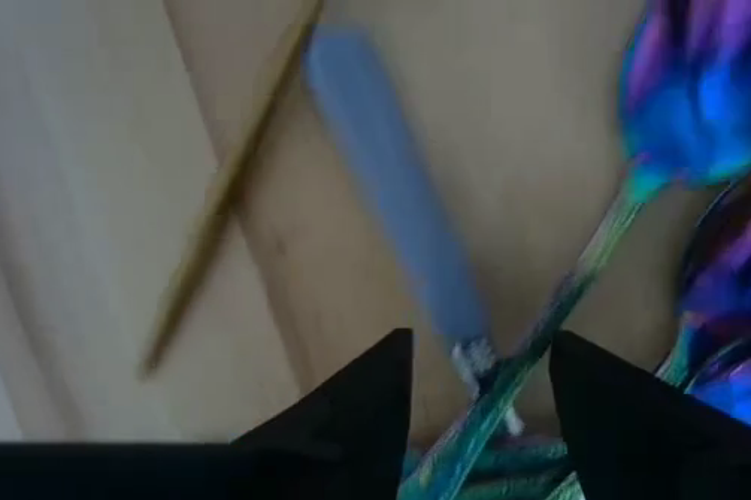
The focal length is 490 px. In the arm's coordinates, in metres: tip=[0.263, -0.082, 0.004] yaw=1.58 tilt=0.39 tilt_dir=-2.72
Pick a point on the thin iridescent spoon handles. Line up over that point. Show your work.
Thin iridescent spoon handles: at (474, 423)
Where the gripper would land: (494, 349)
Gap right in the picture ≈ -0.005 m
Gap up in the picture ≈ -0.018 m
Picture right, in the arm's axes = (cos(yaw), sin(yaw)) = (cos(1.58), sin(1.58)) = (-0.009, 1.000)
Picture up, in the arm's axes = (-sin(yaw), cos(yaw)) = (-1.000, -0.009)
Move = gap right * picture right + gap up * picture up = -0.005 * (-0.009, 1.000) + (-0.018) * (-1.000, -0.009) = (0.018, -0.005) m
Target = tip + move = (0.263, -0.082) + (0.018, -0.005) = (0.281, -0.087) m
Length of the move = sqrt(0.018^2 + (-0.005)^2) = 0.019 m
Already lined up (within 0.02 m)? 0.019 < 0.02, so yes
